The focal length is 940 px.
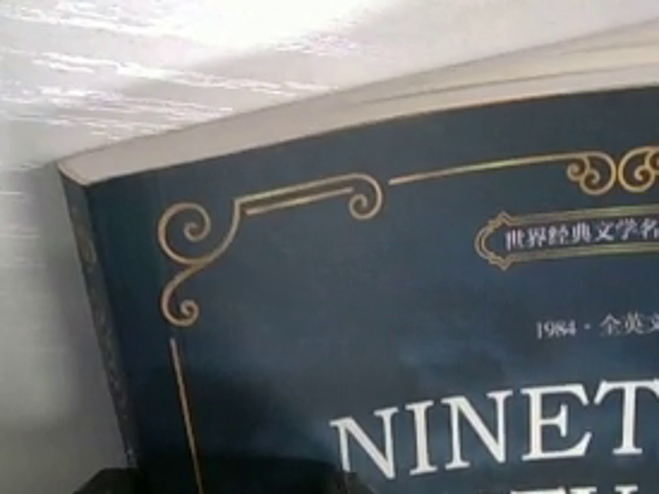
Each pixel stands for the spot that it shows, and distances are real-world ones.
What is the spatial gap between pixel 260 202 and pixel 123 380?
3.2 cm

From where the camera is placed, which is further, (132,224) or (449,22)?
(449,22)

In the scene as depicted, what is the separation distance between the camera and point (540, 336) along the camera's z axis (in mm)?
140

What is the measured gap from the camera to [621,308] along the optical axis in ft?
0.456

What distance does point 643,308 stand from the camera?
0.139 m

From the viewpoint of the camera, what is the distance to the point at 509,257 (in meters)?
0.137

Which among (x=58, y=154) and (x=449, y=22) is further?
(x=449, y=22)

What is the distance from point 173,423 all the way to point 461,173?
5.4 centimetres

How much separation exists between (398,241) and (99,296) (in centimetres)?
4.3

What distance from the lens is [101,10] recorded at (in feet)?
0.419

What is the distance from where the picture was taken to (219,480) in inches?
5.46

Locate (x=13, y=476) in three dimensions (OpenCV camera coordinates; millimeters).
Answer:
(-49, 35, 138)

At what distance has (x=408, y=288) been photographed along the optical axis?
13.7cm

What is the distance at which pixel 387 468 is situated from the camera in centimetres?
14.3

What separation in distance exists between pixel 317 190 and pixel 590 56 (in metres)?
0.061

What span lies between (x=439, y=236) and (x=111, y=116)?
4.9 cm

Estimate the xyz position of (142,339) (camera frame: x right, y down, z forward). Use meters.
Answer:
(-0.027, 0.013, 0.132)

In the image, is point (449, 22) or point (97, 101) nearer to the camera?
point (97, 101)

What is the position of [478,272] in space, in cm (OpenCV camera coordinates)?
(2.1, 0.4, 13.7)

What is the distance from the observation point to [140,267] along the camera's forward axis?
0.130 meters
